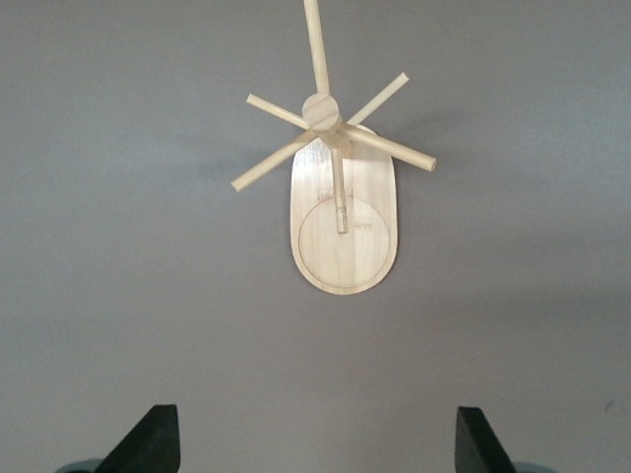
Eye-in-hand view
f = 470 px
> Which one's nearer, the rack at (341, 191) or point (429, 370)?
Of the rack at (341, 191) and point (429, 370), the one in front from the camera's view is the rack at (341, 191).
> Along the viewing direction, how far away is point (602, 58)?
Relative to the camera, point (602, 58) sits at a depth of 22.2 inches.
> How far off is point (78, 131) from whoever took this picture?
The depth of point (78, 131) is 25.4 inches.
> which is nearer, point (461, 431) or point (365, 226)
Out of point (461, 431) and point (365, 226), closest to the camera is point (461, 431).
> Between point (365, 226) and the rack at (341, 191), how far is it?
A string stretched from the rack at (341, 191) to point (365, 226) would measure 6.4 inches.
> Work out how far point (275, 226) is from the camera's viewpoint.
The depth of point (275, 226) is 24.8 inches.
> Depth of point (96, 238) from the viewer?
In camera coordinates, point (96, 238) has a depth of 25.9 inches.
